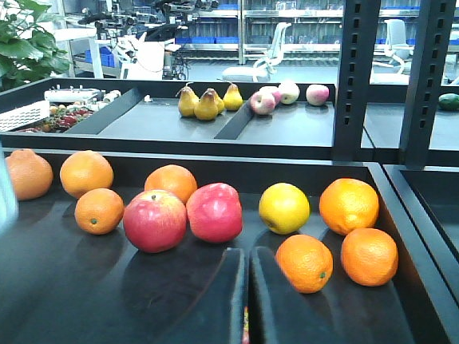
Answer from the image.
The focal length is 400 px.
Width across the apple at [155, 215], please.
3.6 inches
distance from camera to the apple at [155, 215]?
22.4 inches
